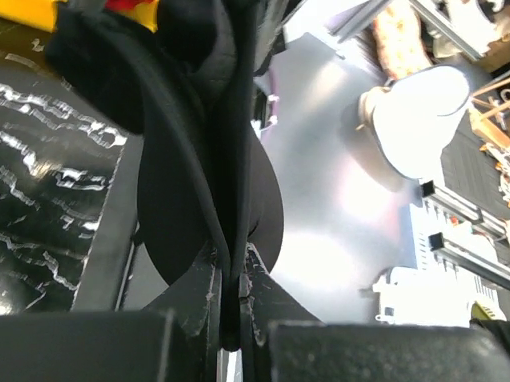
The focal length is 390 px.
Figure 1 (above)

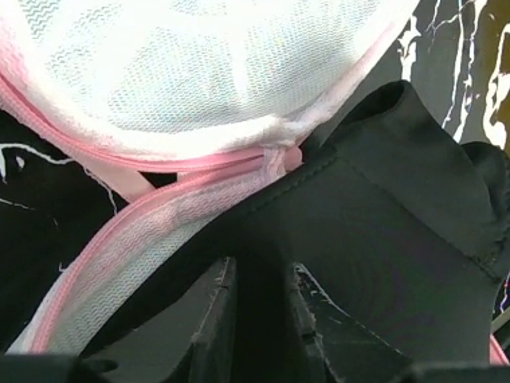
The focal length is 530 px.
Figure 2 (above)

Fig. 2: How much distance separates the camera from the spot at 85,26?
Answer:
approximately 11.7 cm
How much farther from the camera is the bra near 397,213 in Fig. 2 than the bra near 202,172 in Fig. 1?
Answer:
3.1 cm
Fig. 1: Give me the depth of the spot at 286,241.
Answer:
approximately 50.7 cm
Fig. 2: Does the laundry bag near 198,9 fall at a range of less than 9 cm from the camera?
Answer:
no
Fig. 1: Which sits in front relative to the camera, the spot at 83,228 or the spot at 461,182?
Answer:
the spot at 83,228
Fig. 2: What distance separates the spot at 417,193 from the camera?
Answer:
approximately 15.8 cm
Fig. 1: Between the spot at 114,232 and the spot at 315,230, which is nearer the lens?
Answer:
the spot at 114,232
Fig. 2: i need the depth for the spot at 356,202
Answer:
approximately 15.2 cm
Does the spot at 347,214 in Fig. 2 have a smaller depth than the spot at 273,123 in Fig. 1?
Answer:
yes
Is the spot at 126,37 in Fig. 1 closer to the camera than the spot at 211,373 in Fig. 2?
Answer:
no
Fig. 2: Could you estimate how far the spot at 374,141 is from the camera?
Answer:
approximately 14.9 cm
